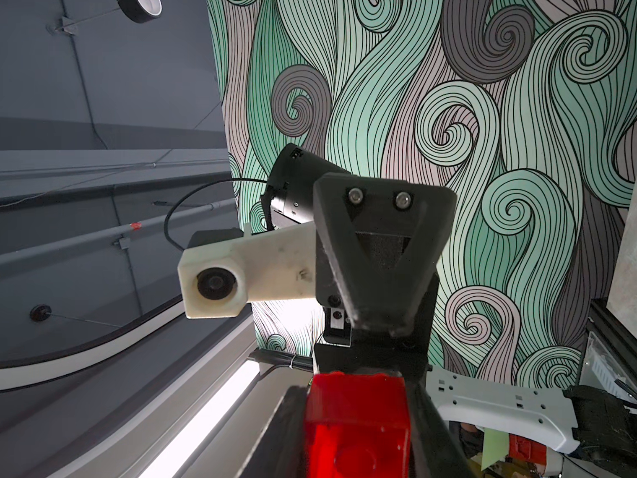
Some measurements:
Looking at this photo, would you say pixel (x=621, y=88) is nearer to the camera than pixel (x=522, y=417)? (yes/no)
no
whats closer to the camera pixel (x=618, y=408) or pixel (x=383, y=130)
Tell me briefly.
Pixel (x=618, y=408).
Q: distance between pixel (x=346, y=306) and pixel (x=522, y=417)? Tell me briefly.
~441mm
